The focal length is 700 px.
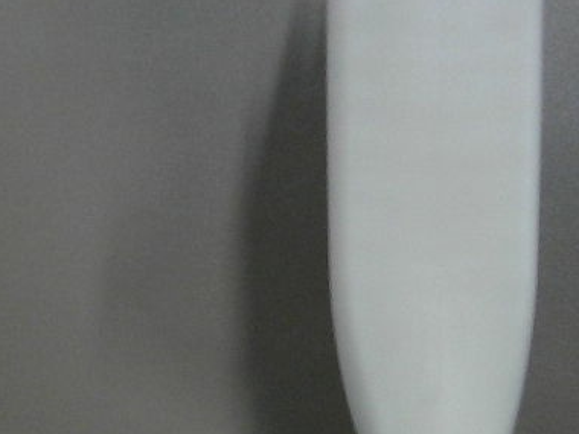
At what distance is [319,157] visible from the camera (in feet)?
0.755

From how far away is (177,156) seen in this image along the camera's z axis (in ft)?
0.778

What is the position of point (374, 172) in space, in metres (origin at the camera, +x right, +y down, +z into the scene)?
(0.015, -0.008, 0.126)

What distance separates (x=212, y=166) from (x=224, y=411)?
0.080 meters

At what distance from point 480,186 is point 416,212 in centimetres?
1.2

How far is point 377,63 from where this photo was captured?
0.417ft

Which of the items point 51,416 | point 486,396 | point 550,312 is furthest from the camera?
point 51,416

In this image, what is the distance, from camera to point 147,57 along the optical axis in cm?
24.1

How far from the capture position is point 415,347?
123 millimetres

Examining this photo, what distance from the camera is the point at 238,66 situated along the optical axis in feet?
0.776

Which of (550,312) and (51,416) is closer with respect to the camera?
(550,312)

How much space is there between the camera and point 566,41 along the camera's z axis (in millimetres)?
222

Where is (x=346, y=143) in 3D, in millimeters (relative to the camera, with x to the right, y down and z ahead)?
(10, -13, 129)

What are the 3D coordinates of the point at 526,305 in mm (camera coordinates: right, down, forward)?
(44, 16, 126)

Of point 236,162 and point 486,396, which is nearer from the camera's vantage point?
point 486,396

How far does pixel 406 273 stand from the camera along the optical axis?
0.406ft

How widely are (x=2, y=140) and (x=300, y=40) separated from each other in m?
0.104

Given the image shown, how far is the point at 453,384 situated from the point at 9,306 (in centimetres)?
17.0

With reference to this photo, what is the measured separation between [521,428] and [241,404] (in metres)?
0.090

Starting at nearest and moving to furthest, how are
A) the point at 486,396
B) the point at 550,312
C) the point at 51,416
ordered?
the point at 486,396, the point at 550,312, the point at 51,416

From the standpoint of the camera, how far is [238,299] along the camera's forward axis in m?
0.231

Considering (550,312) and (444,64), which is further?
(550,312)

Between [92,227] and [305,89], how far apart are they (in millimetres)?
83
